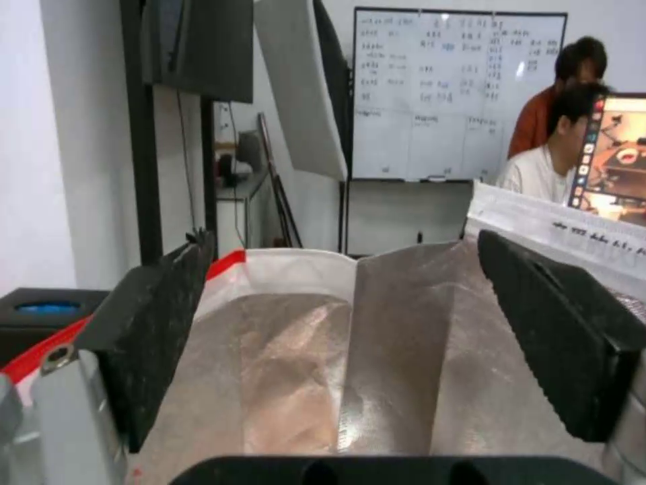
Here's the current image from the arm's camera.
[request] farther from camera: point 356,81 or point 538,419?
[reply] point 356,81
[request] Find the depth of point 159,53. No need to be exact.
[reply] approximately 27 inches
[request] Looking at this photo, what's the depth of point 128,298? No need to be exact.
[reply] approximately 3 inches
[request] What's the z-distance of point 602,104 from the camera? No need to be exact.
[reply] approximately 41 inches
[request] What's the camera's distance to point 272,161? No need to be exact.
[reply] approximately 108 inches
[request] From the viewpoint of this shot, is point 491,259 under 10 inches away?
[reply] yes
